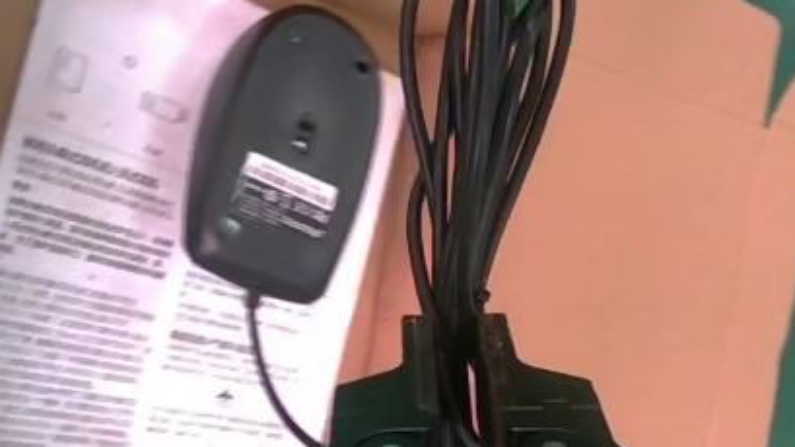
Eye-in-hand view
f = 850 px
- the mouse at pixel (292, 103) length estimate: 3.7 inches
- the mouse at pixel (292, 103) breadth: 2.3 inches
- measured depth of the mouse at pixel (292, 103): 10.9 inches
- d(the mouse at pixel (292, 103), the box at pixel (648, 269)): 7.1 inches
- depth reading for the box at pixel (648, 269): 14.7 inches
